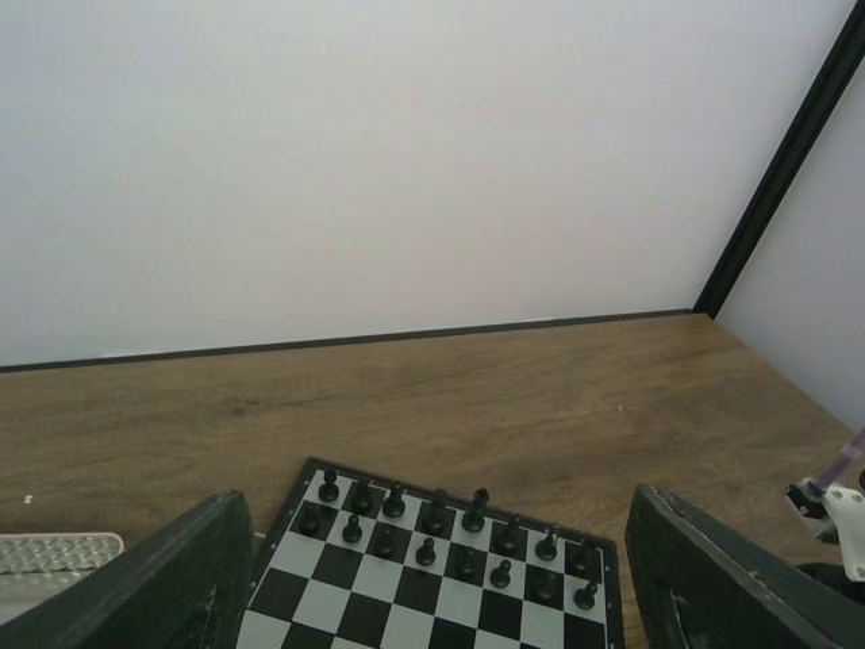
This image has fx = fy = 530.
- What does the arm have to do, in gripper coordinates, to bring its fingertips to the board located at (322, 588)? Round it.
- 8 cm to the left / 26 cm down / 20 cm forward
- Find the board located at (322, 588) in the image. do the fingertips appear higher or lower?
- higher
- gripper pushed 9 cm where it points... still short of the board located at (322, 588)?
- yep
